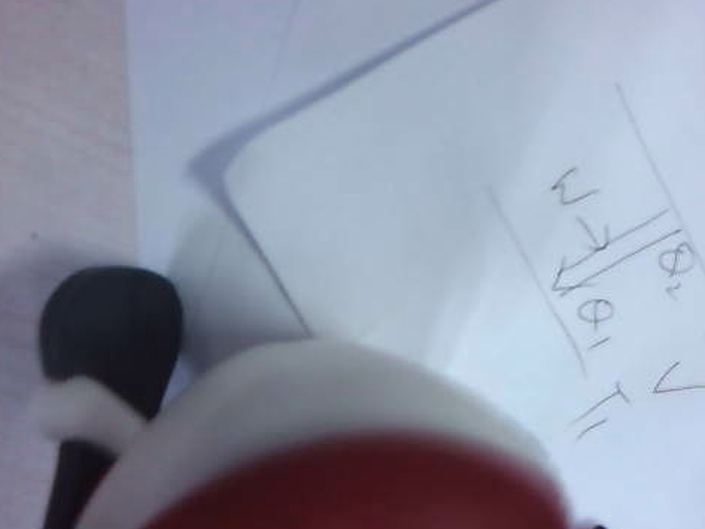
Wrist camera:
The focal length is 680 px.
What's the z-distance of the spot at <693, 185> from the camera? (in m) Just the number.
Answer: 0.133
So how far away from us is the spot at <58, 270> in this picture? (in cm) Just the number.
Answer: 11.8
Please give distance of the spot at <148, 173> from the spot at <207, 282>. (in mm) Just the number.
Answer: 21
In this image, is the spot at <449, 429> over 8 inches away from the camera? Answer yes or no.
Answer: no
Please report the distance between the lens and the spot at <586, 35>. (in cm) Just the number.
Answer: 12.2
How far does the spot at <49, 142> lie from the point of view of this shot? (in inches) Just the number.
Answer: 4.4
